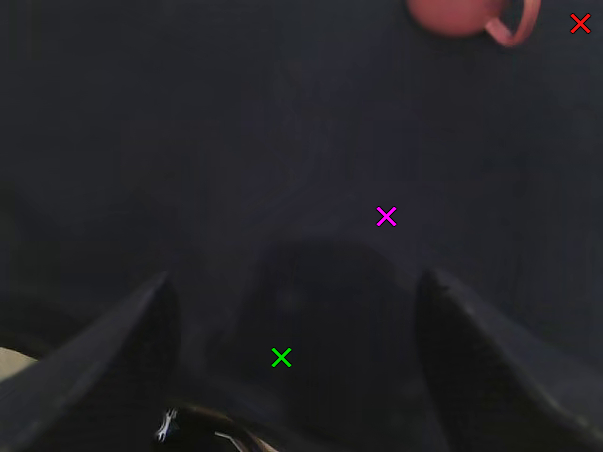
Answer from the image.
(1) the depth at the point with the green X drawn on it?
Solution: Seen from the camera, the point with the green X drawn on it lies at a depth of 0.212 m.
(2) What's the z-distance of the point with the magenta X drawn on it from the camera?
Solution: Seen from the camera, the point with the magenta X drawn on it lies at a depth of 0.236 m.
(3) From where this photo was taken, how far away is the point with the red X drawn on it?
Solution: The camera sees the point with the red X drawn on it at a depth of 0.278 m.
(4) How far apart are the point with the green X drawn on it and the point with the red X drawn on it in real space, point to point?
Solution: The 3D distance between the point with the green X drawn on it and the point with the red X drawn on it comes to 0.259 m.
